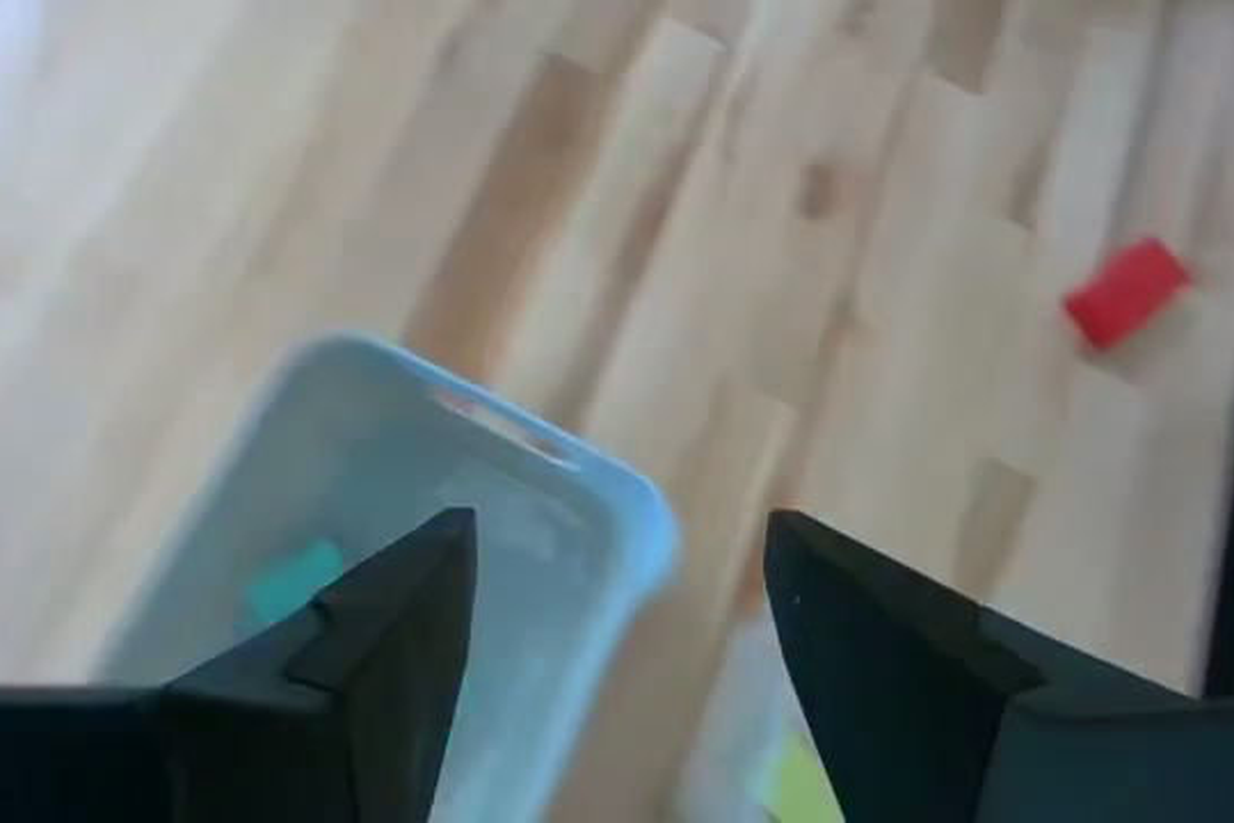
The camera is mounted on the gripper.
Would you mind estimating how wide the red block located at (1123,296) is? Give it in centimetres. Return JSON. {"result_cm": 3.3}
